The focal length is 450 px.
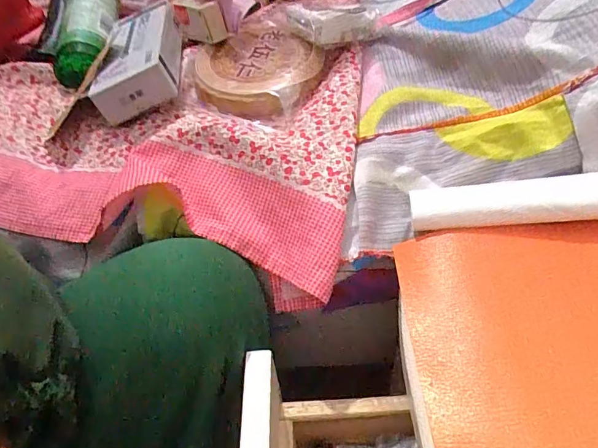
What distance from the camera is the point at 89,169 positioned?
35.8cm

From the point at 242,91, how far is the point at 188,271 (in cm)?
16.2

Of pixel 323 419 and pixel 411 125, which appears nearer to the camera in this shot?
pixel 323 419

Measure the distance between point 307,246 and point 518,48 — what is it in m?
0.217

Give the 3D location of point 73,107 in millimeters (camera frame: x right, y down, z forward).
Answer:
(-203, -105, 410)

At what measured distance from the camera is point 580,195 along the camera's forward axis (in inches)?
11.15

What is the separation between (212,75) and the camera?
39.9 cm

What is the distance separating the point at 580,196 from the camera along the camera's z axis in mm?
283

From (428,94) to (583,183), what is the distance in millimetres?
132

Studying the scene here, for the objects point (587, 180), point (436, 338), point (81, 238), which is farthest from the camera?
point (81, 238)

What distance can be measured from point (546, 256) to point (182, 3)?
422 millimetres

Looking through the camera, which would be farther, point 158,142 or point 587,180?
point 158,142

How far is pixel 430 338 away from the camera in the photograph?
0.247 metres

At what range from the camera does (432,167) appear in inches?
12.86

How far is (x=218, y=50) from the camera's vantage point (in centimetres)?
43.4

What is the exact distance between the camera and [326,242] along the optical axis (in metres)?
0.303

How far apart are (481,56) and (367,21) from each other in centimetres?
10.5

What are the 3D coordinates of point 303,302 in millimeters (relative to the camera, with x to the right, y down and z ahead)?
(3, 54, 312)

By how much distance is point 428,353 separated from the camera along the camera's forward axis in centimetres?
24.2

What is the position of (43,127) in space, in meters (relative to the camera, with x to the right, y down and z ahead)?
(-0.220, -0.083, 0.392)

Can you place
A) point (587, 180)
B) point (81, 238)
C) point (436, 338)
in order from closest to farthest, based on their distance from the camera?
1. point (436, 338)
2. point (587, 180)
3. point (81, 238)

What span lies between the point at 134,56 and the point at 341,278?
255mm

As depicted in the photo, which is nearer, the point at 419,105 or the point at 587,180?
the point at 587,180
